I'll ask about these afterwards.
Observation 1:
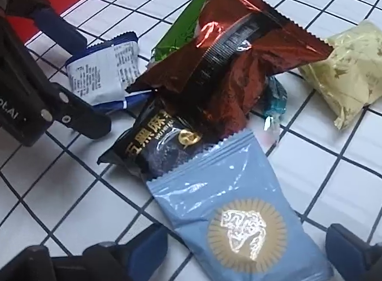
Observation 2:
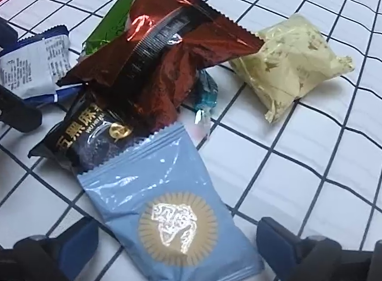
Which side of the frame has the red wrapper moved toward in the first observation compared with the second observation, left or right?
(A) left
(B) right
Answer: B
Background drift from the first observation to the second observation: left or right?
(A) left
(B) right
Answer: A
